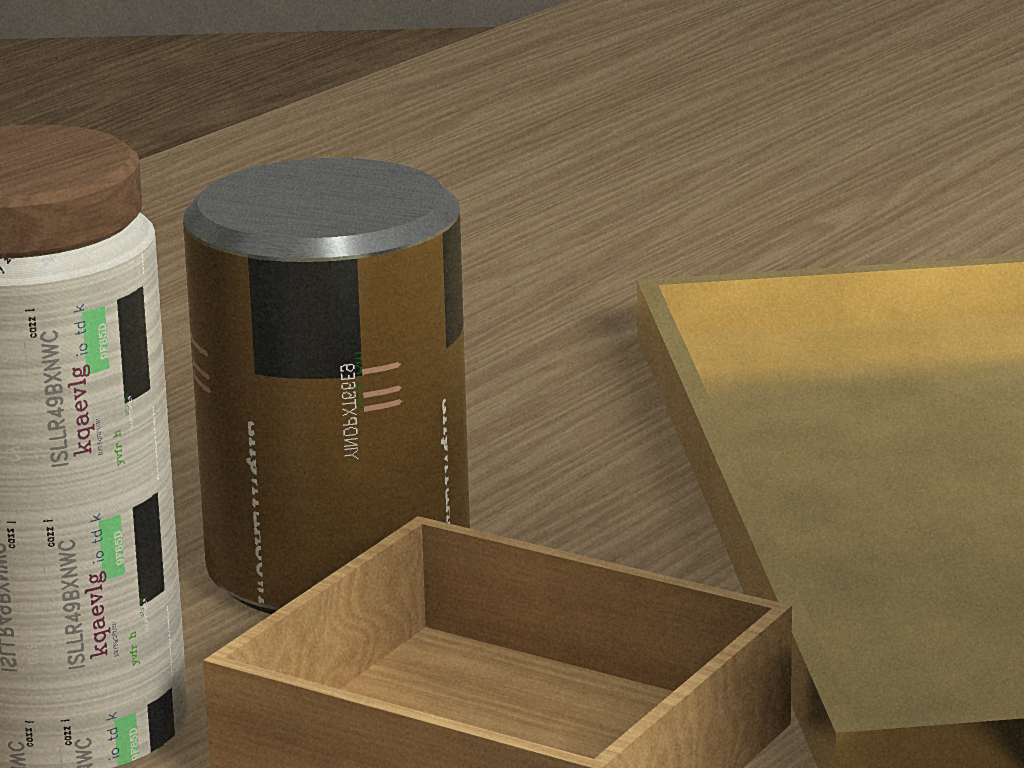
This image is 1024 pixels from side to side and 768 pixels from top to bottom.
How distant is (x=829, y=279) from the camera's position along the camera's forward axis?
3.447ft

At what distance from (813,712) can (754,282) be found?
0.929ft

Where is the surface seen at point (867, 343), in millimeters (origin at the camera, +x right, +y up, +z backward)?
(115, 13, -1040)

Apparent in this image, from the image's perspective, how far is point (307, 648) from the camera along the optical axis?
2.655 ft

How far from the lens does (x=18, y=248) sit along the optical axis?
0.732 m

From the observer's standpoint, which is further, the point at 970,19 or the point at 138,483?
the point at 970,19

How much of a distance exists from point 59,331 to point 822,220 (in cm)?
47.6

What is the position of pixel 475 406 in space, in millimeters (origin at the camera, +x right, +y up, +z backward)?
(-11, -7, -1007)

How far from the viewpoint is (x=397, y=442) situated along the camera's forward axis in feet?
2.792

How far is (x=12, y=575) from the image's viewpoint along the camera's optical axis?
76.0 cm

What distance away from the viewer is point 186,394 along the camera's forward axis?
102.1 cm

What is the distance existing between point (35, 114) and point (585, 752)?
9.260ft

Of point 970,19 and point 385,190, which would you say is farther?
point 970,19

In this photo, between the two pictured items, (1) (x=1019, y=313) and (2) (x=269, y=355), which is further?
(1) (x=1019, y=313)

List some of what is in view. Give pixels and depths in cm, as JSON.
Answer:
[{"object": "tray", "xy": [501, 665], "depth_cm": 83.6}]

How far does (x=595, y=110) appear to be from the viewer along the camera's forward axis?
1.289m

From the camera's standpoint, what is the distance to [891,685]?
2.693 ft

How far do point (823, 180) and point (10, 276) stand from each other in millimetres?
525
